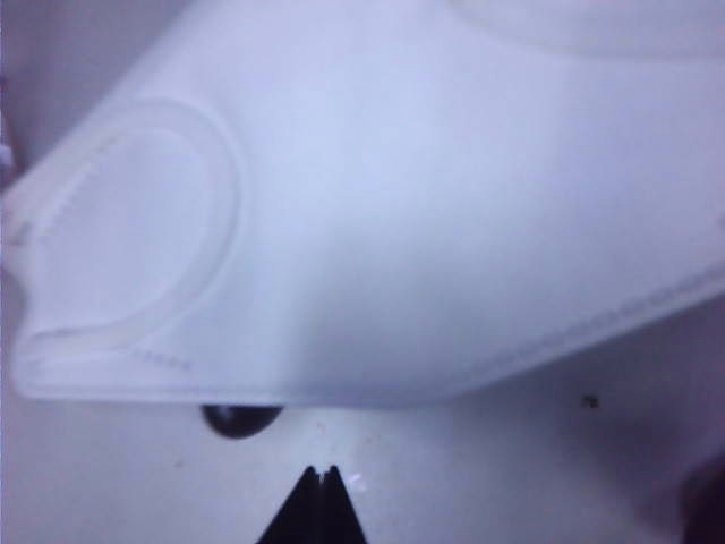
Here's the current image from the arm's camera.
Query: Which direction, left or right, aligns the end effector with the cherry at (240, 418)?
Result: Hmm, left.
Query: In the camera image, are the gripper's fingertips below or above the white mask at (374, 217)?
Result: In the camera image, the gripper's fingertips are below the white mask at (374, 217).
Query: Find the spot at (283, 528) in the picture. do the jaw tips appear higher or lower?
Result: In the picture, the jaw tips appear higher than the spot at (283, 528).
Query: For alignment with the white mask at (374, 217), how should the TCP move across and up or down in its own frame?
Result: Move 0.9 cm to the right and 3.1 cm up.
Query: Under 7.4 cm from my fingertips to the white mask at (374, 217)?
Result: Yes
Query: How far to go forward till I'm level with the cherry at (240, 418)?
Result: It's 1.5 cm.
